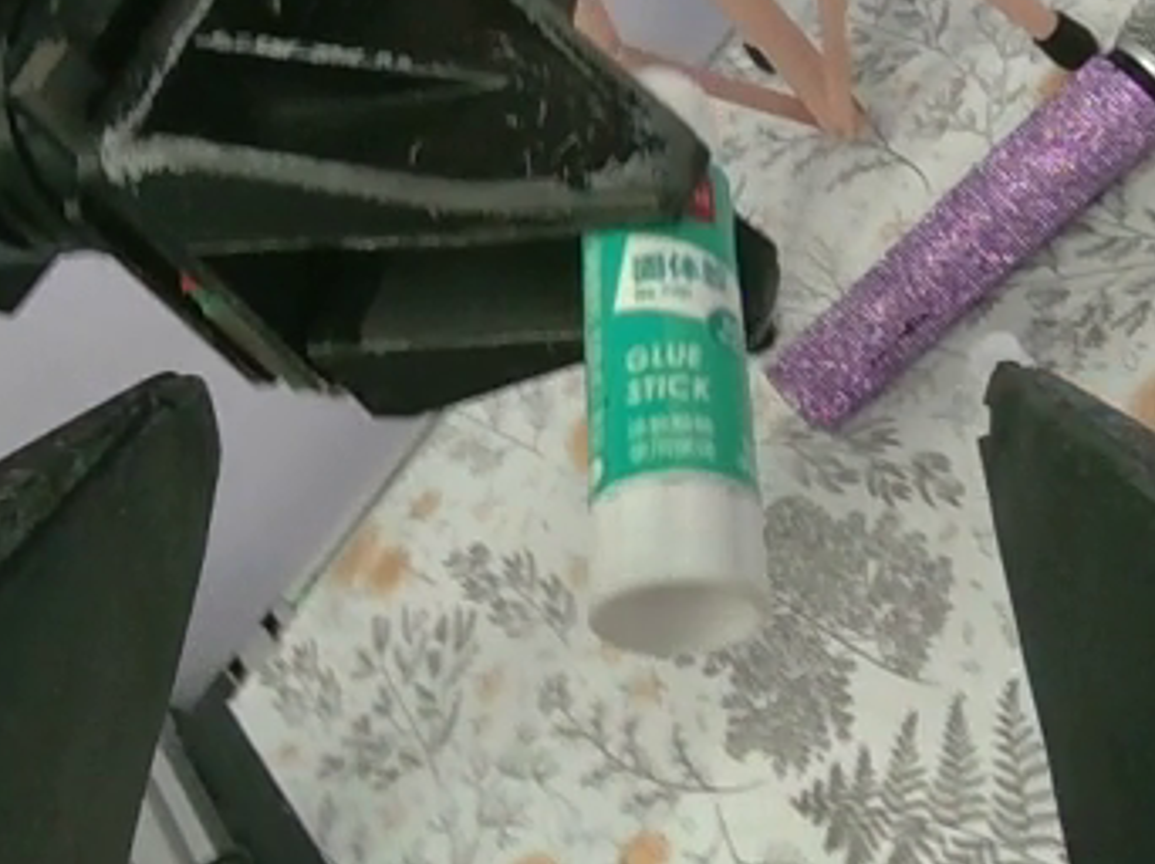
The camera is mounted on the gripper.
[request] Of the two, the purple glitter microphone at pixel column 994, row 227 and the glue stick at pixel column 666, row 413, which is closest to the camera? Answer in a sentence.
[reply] Measured from the camera, the closer of the purple glitter microphone at pixel column 994, row 227 and the glue stick at pixel column 666, row 413 is the glue stick.
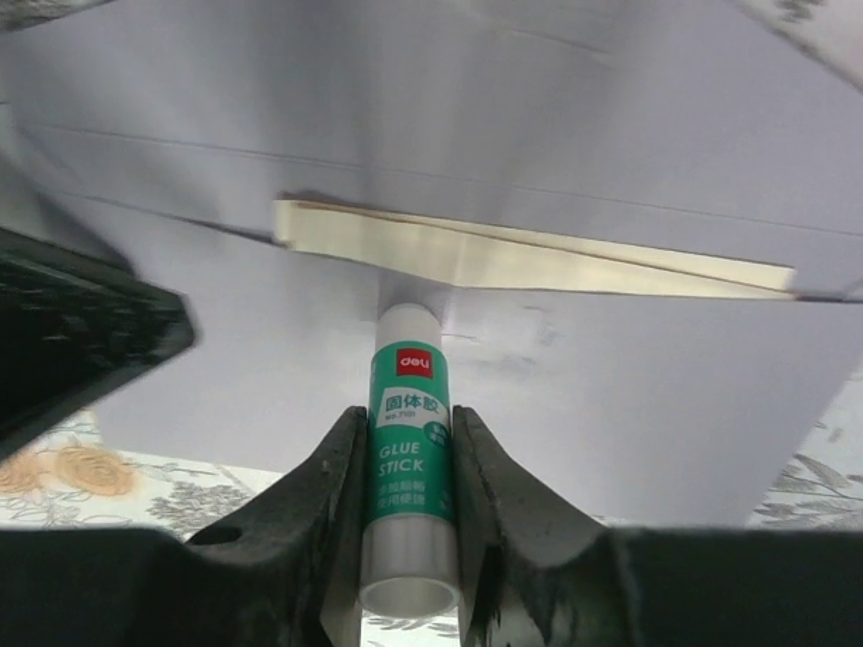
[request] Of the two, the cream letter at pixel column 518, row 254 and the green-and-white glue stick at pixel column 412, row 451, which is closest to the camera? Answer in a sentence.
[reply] Measured from the camera, the closer of the cream letter at pixel column 518, row 254 and the green-and-white glue stick at pixel column 412, row 451 is the green-and-white glue stick.
